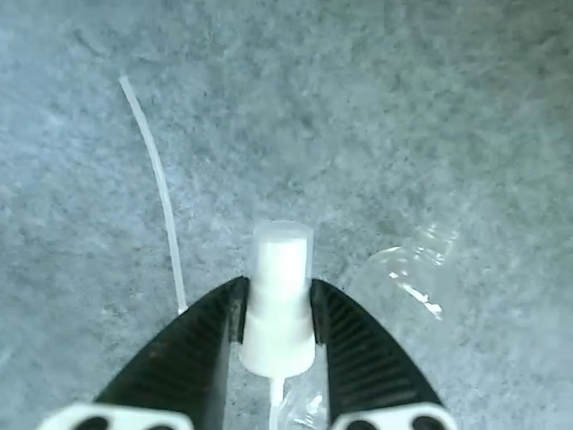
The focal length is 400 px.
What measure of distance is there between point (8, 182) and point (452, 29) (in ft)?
0.602

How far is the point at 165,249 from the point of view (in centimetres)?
16.5

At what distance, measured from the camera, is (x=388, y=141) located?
6.66 inches

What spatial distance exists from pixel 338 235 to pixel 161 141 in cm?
8.2

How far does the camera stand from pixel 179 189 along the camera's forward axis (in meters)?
0.162

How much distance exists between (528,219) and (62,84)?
20.2 centimetres

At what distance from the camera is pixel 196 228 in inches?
6.51

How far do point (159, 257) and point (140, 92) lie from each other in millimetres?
65

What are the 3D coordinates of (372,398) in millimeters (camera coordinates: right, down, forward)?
(15, 37, 81)

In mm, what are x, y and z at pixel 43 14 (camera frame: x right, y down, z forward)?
(-91, -72, 144)

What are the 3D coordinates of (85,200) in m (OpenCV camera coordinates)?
(-0.082, -0.006, 0.158)

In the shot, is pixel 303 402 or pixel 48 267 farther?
pixel 303 402

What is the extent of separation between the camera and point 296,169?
0.546 feet

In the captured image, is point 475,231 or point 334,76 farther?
point 475,231

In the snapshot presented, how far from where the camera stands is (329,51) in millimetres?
159

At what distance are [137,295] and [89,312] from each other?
2.0 cm

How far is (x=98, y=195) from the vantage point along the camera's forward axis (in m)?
0.158

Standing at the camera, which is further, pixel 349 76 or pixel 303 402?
pixel 303 402

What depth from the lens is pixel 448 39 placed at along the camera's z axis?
0.539 feet

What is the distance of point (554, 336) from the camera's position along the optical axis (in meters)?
0.197

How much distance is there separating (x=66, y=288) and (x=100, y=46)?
9.5cm
